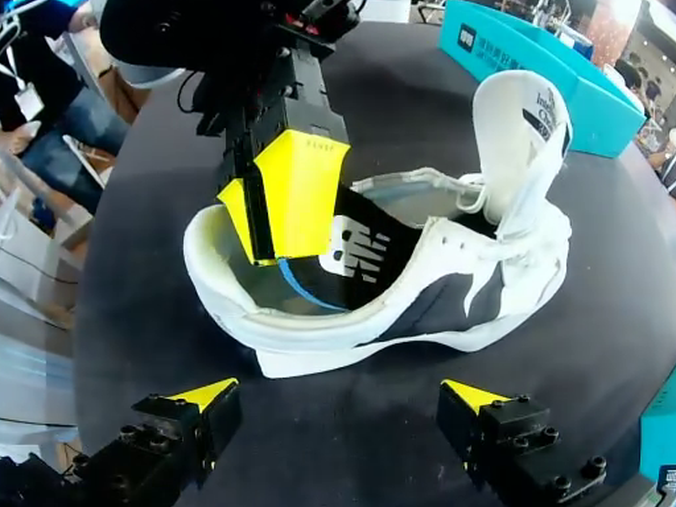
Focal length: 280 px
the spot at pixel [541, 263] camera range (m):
0.15
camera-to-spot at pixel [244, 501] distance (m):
0.14
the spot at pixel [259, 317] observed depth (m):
0.11
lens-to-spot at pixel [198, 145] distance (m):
0.32
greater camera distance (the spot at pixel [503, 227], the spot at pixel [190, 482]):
spot at pixel [503, 227]
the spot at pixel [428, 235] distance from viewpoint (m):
0.11
